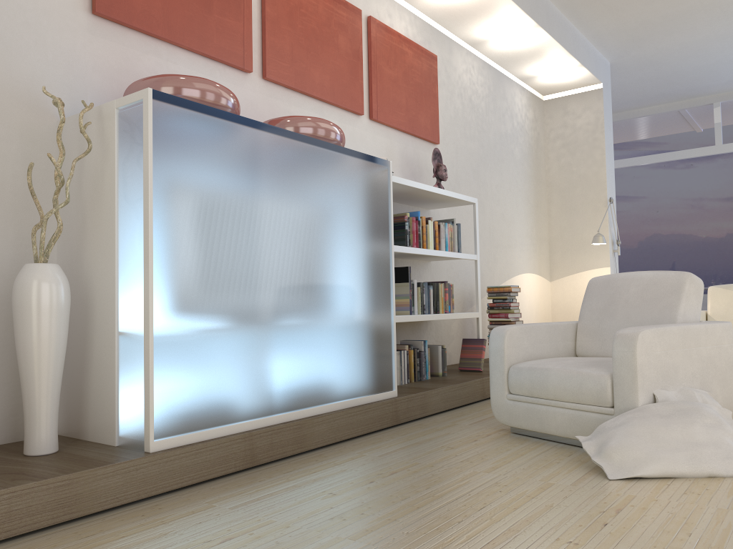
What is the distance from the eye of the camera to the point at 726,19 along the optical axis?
656 cm

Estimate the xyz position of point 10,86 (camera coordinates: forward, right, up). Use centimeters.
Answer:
(269, -151, 80)

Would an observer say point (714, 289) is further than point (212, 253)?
Yes

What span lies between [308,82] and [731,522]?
133 inches

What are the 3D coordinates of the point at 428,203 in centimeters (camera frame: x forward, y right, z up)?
(511, 50, 57)

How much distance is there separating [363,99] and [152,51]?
1782 mm

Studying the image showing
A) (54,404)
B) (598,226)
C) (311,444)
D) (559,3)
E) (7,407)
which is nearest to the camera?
(54,404)

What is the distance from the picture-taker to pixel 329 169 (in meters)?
3.31

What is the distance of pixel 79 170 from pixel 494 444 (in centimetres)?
231

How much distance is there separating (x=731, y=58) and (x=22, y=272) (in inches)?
320

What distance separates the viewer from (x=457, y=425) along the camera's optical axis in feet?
12.0

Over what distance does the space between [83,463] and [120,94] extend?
179cm

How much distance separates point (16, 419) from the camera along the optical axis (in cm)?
265

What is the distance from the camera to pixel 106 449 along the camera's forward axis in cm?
246

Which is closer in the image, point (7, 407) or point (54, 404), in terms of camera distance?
point (54, 404)

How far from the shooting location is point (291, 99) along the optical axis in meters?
4.11

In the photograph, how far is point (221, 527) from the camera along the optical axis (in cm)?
202

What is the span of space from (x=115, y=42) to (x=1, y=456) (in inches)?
77.3

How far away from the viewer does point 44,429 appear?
2383 millimetres

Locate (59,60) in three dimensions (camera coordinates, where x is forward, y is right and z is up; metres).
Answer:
(2.87, -1.39, 0.97)

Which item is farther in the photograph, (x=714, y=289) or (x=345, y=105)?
(x=714, y=289)

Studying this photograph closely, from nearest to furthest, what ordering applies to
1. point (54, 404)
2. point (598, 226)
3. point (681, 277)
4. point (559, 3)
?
1. point (54, 404)
2. point (681, 277)
3. point (559, 3)
4. point (598, 226)

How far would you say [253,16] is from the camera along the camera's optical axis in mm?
3866
